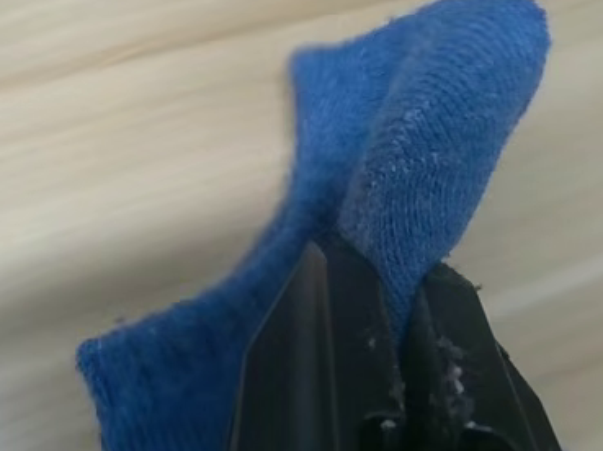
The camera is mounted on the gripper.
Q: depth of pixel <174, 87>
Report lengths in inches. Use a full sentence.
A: The range from the camera to pixel <174, 87> is 6.4 inches.
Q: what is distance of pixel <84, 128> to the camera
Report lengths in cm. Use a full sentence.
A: Pixel <84, 128> is at a depth of 15.5 centimeters.
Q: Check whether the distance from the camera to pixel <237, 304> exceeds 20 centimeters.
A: No.
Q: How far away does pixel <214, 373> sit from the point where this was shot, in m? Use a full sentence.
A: The range from the camera to pixel <214, 373> is 0.098 meters.
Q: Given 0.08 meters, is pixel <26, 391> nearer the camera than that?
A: No.
